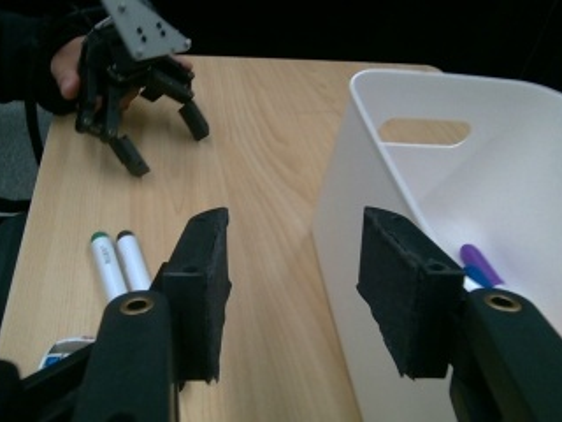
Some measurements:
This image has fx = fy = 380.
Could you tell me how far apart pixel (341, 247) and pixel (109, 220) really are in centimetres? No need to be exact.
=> Approximately 20 cm
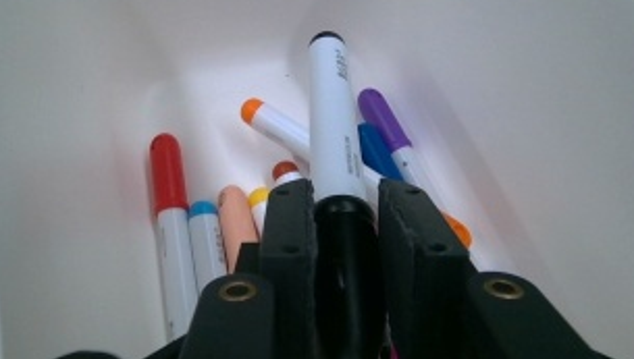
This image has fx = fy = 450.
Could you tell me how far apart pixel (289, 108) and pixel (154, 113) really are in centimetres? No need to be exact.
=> Approximately 8 cm
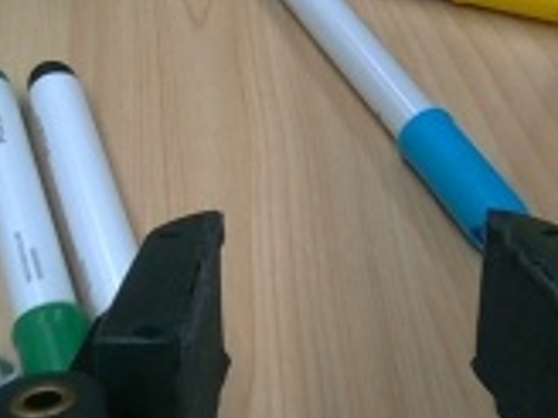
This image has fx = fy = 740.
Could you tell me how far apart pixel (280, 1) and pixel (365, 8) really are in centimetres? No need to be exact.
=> Approximately 3 cm
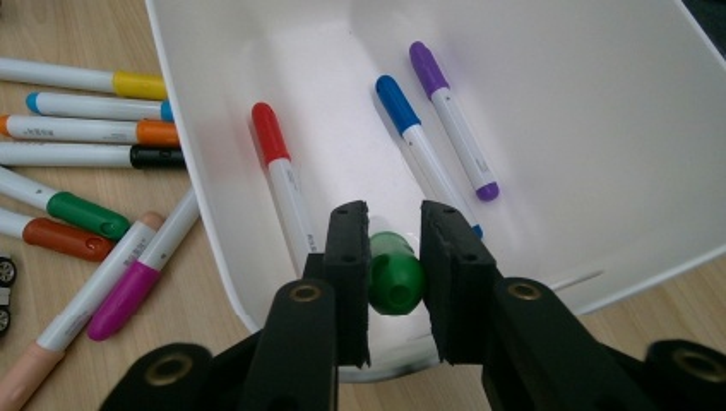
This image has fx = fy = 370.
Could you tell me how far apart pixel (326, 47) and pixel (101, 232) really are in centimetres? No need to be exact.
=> Approximately 20 cm
